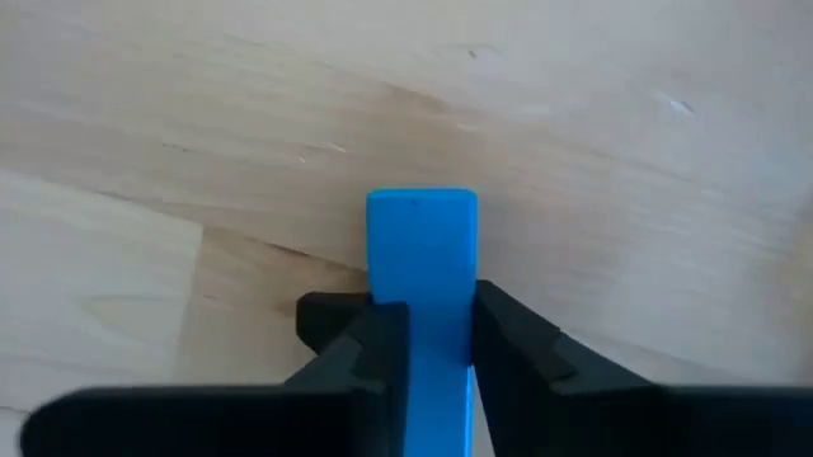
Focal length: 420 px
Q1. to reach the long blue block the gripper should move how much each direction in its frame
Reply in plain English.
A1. Looks like 0.7 cm left, 2.7 cm up and 1.3 cm back.

